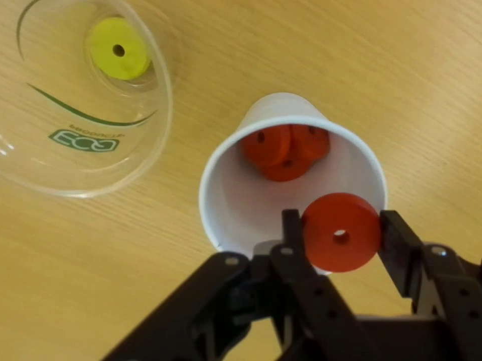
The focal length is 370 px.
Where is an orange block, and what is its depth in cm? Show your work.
Position in the image: (341, 214)
Edges: (338, 193), (345, 272)
Size in the image = sqrt((345 - 338)**2 + (272 - 193)**2) = 79 px
Real size ~ 3.6 cm
Depth = focal length * real size / size in the image = 370 * 3.6 / 79 = 16.9 cm
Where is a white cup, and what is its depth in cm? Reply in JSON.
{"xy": [234, 211], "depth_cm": 21.3}
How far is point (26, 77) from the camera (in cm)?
25.0
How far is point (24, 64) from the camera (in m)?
0.246
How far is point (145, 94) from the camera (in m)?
0.257
